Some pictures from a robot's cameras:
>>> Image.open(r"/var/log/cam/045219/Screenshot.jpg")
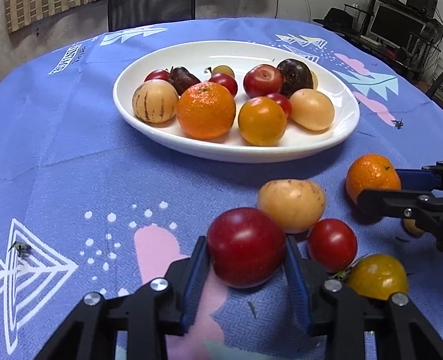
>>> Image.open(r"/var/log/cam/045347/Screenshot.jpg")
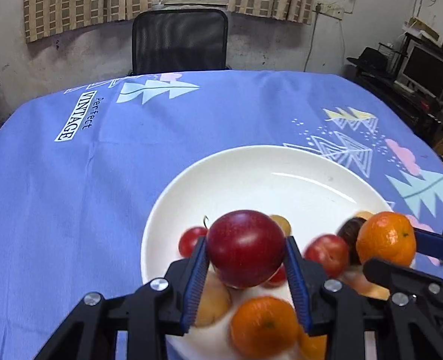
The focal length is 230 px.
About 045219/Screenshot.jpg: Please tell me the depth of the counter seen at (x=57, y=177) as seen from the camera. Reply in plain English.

Somewhere near 6.3 inches.

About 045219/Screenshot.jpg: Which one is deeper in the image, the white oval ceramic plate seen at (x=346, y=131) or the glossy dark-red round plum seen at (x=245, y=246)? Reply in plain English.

The white oval ceramic plate is the farther one.

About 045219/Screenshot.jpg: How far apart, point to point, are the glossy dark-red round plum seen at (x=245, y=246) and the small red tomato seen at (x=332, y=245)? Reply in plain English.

About 2.1 inches.

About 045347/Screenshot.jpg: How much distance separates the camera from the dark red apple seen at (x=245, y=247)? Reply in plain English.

It's about 3.8 inches away.

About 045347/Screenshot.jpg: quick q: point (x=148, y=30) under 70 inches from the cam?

Yes

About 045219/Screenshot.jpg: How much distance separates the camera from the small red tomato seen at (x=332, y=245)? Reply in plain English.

It's roughly 4.4 inches from the lens.

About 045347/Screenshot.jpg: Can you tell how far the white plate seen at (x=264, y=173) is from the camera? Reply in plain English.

10.1 inches from the camera.

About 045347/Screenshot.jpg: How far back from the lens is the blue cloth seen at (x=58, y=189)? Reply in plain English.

I'd estimate 9.2 inches.

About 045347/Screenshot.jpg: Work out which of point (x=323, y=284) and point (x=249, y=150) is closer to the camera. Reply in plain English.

Point (x=323, y=284).

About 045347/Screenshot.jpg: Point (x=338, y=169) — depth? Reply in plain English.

9.9 inches.

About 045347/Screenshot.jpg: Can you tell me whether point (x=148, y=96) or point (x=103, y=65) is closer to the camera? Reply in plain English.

Point (x=148, y=96), I think.

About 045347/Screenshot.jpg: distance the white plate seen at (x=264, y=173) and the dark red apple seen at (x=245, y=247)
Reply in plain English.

Estimated: 6.6 inches.

